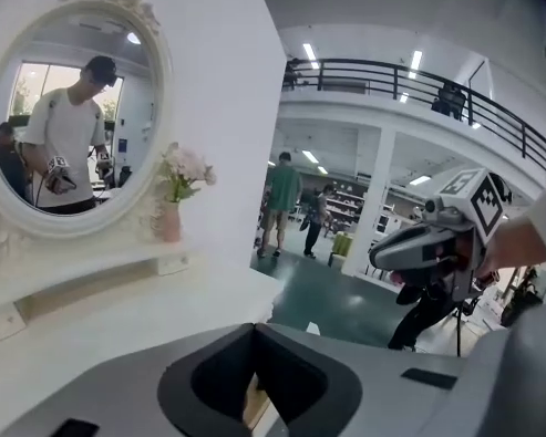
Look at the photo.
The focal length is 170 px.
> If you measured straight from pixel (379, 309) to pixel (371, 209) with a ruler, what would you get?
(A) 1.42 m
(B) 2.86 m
(A)
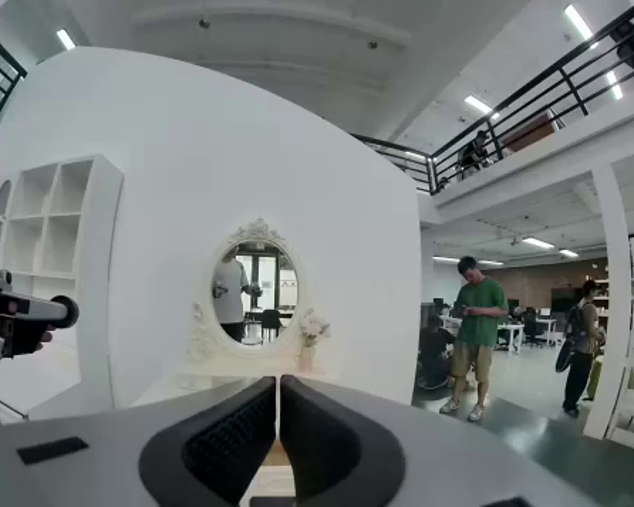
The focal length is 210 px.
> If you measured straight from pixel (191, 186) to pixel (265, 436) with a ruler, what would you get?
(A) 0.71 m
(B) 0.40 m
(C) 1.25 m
(C)
